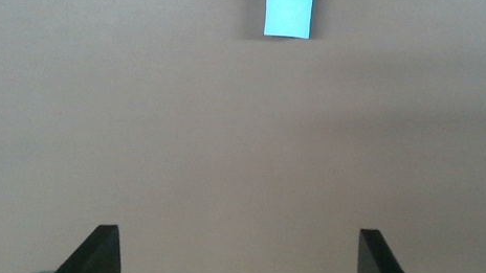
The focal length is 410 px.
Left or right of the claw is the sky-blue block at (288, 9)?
Right.

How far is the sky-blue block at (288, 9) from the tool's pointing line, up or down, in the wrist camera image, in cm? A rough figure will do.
Up by 15cm.

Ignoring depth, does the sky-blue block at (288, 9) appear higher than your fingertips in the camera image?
Yes.

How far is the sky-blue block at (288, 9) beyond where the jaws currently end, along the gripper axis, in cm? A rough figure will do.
Approximately 40cm.

